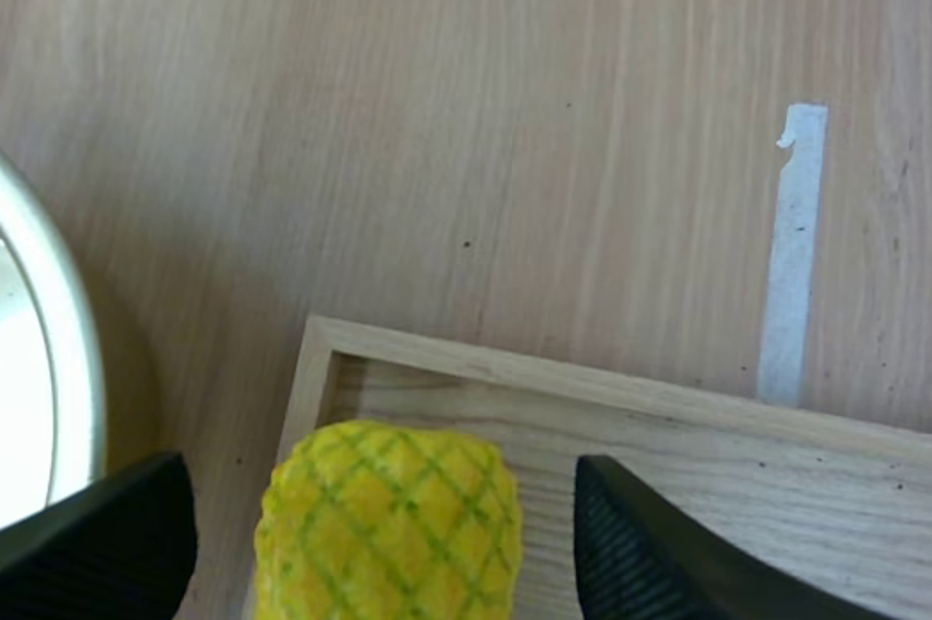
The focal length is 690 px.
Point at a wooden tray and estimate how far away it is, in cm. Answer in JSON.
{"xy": [899, 521], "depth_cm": 17.9}
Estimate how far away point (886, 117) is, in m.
0.204
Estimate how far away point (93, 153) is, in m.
0.211
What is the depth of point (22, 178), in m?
0.138
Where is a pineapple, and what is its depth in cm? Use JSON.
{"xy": [390, 530], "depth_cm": 12.8}
